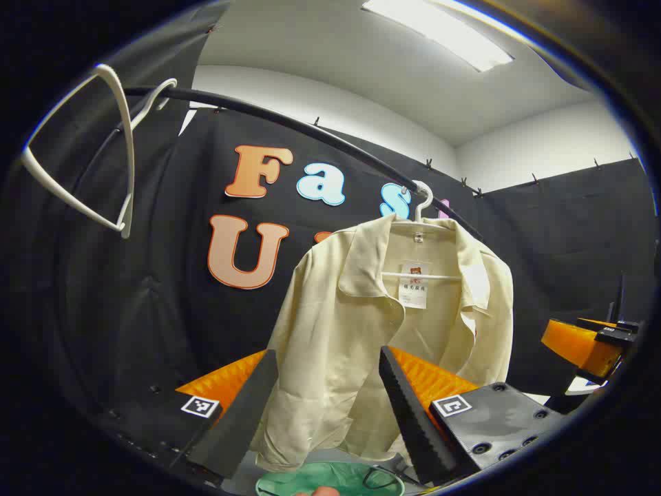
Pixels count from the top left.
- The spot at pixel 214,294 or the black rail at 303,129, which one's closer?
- the black rail at 303,129
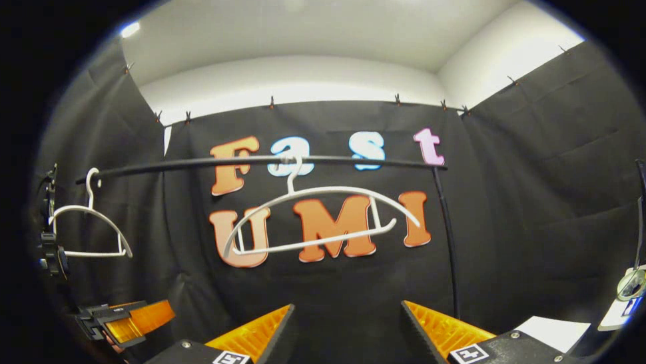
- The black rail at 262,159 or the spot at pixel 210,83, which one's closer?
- the black rail at 262,159
